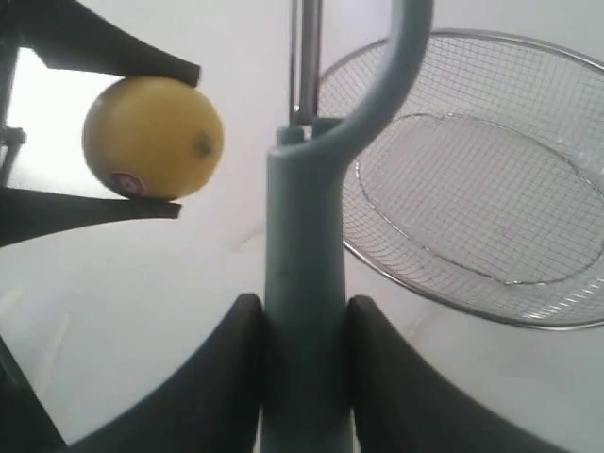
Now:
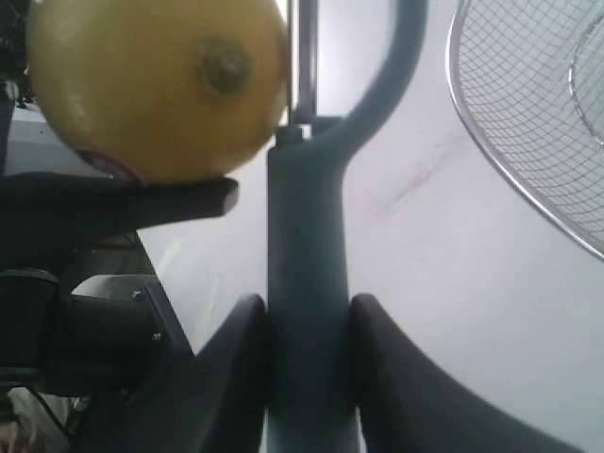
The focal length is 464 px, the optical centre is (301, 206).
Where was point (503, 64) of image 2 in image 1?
hidden
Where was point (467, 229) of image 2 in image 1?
hidden
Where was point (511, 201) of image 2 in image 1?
hidden
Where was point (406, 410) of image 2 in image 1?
on the gripper
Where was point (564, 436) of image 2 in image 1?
hidden
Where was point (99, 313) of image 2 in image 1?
out of view
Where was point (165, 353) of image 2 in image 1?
[1, 395]
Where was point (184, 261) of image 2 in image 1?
[27, 305]
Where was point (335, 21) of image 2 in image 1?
hidden
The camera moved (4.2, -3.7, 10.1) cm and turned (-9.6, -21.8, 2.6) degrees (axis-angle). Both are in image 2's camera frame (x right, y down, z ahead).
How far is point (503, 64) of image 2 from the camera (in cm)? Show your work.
Same point in image 1: hidden, so can't triangulate
Depth by eye ~ 28.7 cm
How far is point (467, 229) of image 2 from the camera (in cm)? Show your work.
Same point in image 1: hidden, so can't triangulate
Depth by eye ~ 29.0 cm
